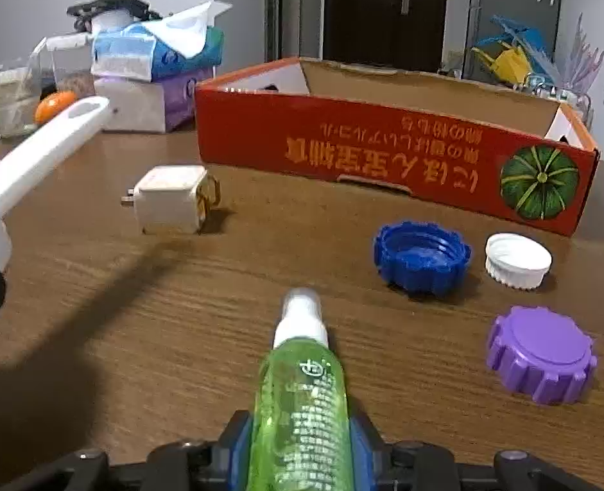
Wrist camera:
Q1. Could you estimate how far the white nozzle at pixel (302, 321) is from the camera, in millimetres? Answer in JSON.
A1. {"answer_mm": 198}

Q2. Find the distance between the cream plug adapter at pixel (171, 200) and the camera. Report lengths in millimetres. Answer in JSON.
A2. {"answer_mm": 295}

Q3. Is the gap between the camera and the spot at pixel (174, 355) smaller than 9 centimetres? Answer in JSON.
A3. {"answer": false}

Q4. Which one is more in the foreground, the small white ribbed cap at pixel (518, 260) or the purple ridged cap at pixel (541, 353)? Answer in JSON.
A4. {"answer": "purple ridged cap"}

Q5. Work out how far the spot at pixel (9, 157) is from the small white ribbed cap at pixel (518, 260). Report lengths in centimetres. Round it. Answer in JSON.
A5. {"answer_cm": 28}

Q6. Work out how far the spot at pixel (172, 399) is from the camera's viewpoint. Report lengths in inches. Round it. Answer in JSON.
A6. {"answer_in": 7}

